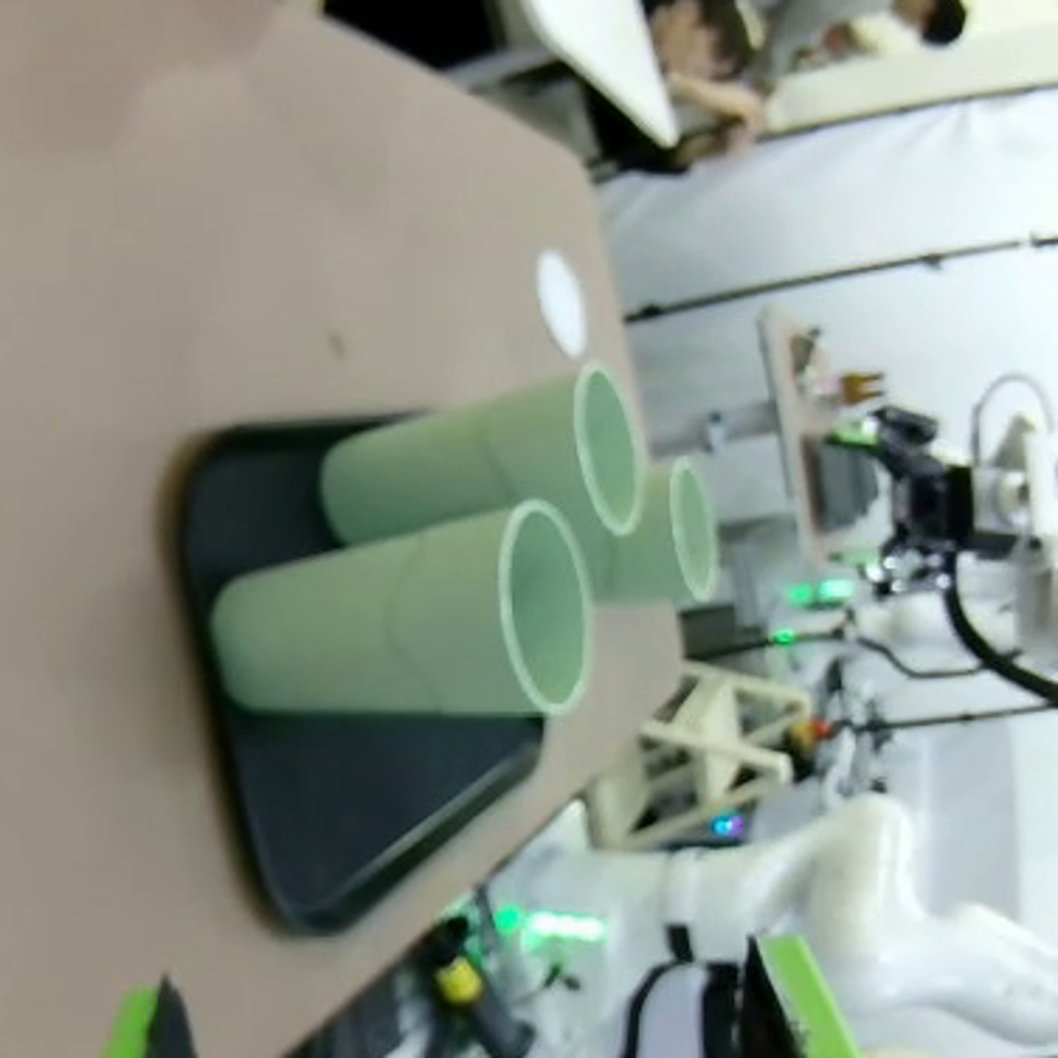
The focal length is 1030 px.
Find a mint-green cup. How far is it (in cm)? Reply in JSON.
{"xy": [460, 617], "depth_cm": 39.0}
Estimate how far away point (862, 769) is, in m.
2.589
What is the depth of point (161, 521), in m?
0.460
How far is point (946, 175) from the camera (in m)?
2.400
